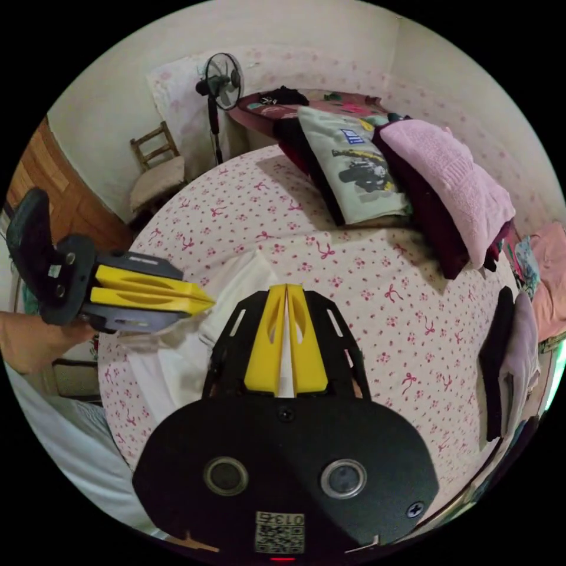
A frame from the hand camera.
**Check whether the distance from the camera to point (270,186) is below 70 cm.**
Yep.

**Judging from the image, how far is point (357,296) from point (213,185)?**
About 42.0 cm.

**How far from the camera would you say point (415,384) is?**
About 19.4 cm.

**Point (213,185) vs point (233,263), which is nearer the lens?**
Point (233,263).

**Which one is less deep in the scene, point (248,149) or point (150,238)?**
Point (150,238).

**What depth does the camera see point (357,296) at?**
About 25.0 cm.

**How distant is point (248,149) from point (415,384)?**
About 218.2 cm.

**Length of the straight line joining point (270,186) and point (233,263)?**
About 21.1 cm.

